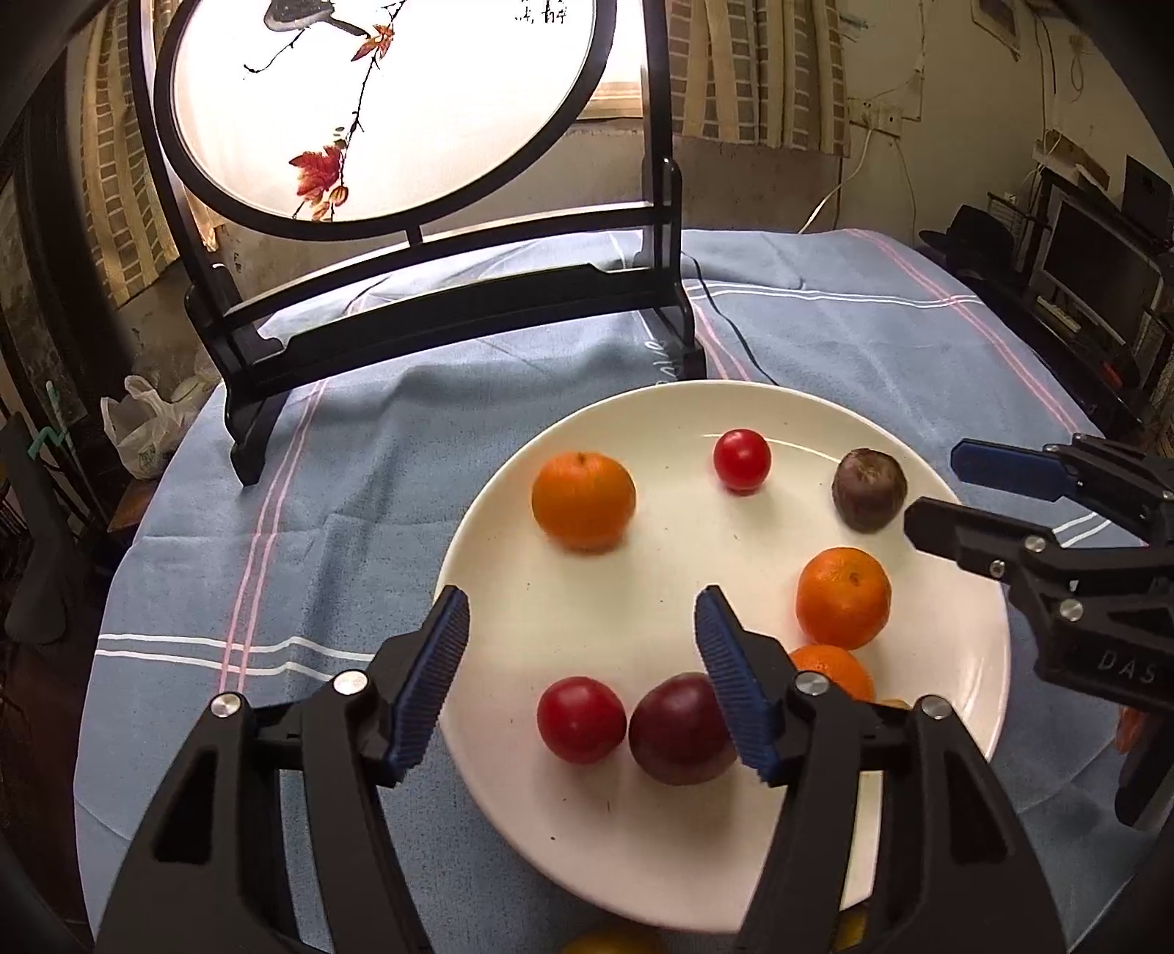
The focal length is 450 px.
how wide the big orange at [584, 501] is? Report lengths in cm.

Around 4.6 cm, I'd say.

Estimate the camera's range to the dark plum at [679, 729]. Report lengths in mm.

It's 121 mm away.

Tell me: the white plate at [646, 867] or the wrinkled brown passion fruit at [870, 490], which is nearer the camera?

The white plate is closest.

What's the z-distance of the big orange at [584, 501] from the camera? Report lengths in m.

The big orange at [584, 501] sits about 0.187 m away.

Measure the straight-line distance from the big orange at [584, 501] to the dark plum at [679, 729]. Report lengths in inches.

Approximately 3.9 in.

